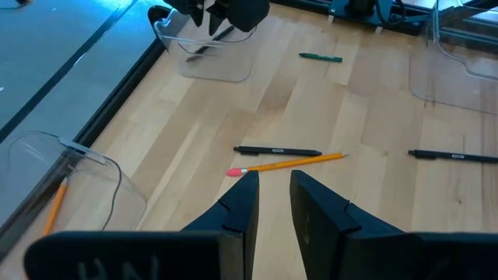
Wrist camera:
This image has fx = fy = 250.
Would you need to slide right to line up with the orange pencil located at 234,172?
nope
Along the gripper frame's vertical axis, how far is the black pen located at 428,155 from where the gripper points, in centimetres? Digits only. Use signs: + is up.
-10.3
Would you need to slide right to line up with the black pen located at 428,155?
yep
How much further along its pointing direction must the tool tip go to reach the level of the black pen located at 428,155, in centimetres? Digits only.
27.9
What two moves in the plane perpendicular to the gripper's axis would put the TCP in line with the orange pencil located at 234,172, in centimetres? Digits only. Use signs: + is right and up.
-3.8, -12.7
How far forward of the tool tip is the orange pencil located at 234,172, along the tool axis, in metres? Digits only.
0.265
